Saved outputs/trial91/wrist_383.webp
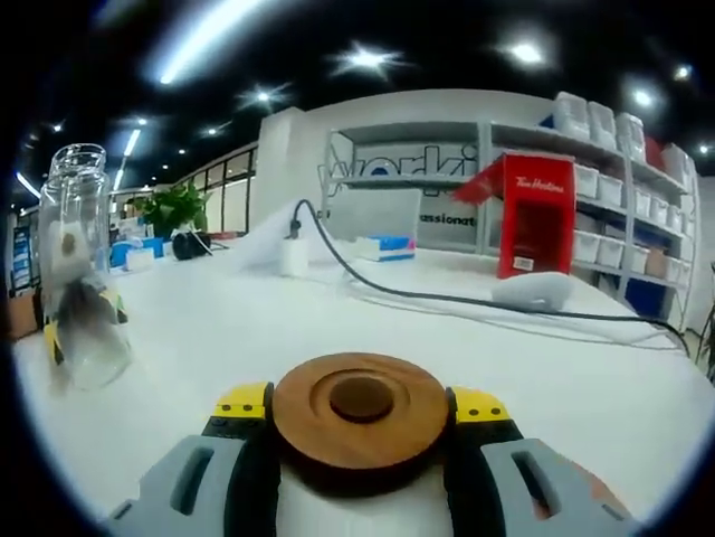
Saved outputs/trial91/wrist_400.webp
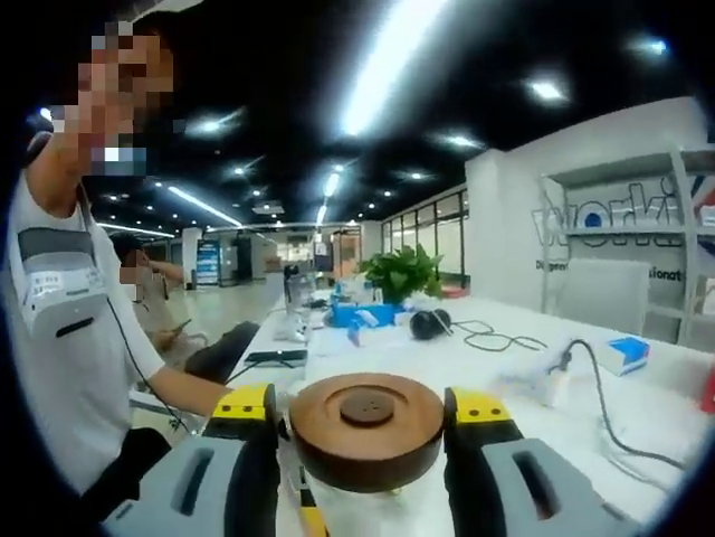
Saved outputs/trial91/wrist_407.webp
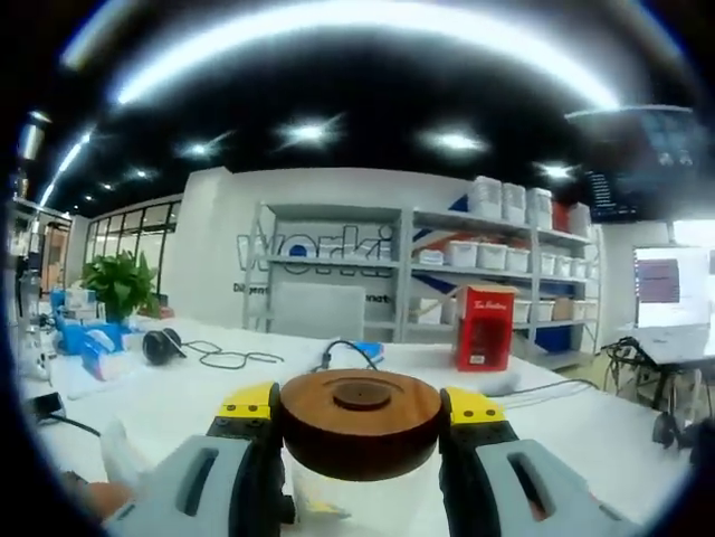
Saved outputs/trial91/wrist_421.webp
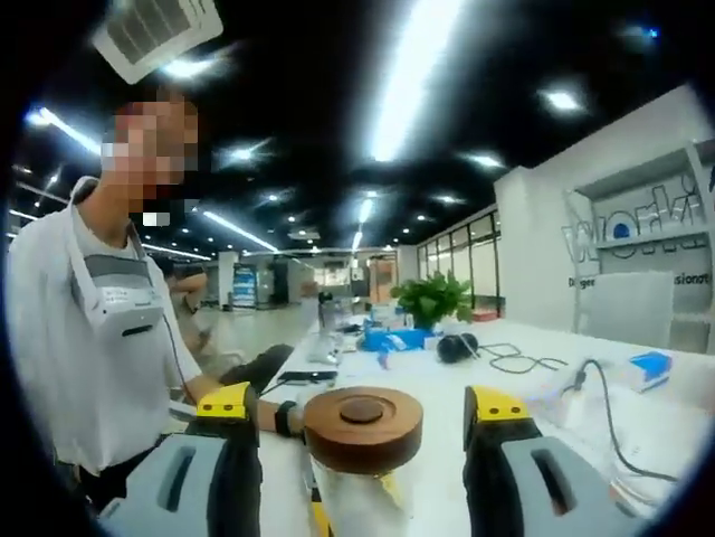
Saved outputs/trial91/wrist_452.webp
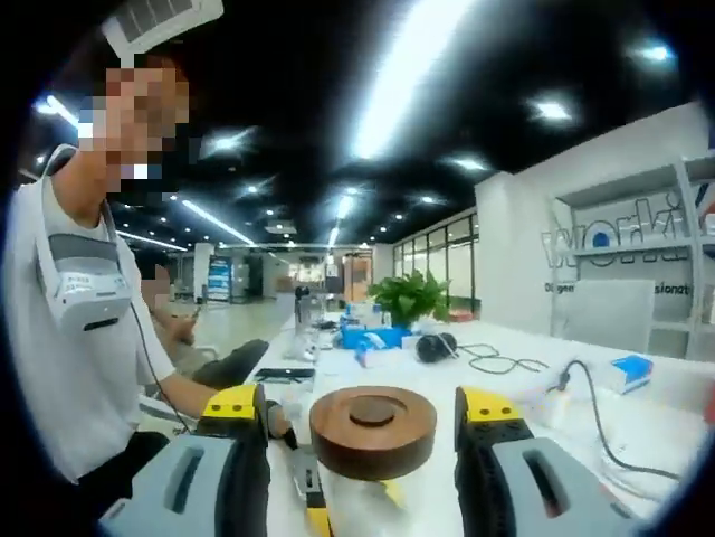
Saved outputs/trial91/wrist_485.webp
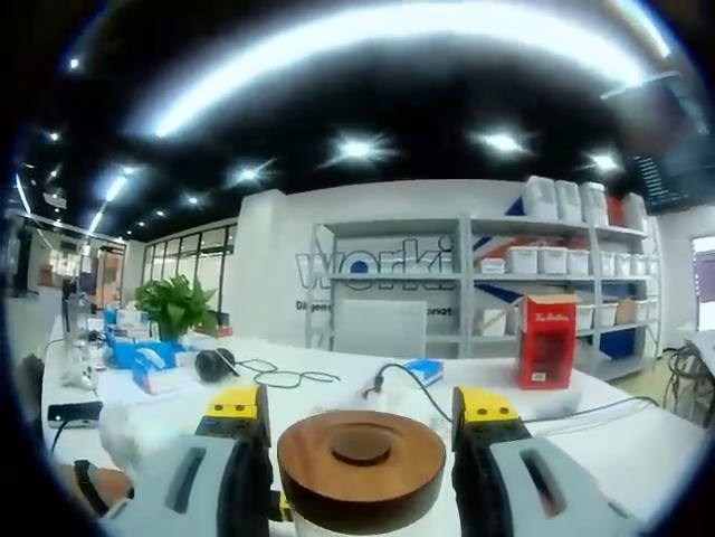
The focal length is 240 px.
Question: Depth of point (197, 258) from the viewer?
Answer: 4.15 metres

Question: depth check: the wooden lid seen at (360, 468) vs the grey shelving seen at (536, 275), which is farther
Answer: The grey shelving

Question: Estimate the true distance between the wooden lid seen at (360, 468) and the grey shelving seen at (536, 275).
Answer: 2.31 metres

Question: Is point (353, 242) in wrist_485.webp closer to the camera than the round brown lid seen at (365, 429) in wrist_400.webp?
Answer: Nope

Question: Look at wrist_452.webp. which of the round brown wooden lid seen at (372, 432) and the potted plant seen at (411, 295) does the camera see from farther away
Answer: The potted plant

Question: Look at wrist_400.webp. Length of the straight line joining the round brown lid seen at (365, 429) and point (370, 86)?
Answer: 2.63 metres

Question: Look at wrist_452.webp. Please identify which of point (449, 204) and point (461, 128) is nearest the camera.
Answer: Point (461, 128)

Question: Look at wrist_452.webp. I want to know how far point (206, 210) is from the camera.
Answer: 3.96 metres

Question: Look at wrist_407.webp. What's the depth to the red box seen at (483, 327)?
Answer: 0.63 metres

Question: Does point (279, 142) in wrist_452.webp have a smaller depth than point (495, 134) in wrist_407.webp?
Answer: Nope

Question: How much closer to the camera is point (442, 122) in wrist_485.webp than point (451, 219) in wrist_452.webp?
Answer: 3.04 metres

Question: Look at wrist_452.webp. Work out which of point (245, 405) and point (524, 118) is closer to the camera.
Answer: Point (245, 405)

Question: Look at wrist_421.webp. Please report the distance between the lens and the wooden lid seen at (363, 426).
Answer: 0.12 metres

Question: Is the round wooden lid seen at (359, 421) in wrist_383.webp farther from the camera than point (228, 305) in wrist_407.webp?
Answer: Nope

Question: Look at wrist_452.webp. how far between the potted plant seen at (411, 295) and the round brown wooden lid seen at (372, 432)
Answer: 0.87 metres

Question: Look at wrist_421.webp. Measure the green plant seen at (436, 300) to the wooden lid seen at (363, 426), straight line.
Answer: 0.86 metres

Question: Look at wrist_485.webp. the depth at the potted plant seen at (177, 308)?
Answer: 0.59 metres

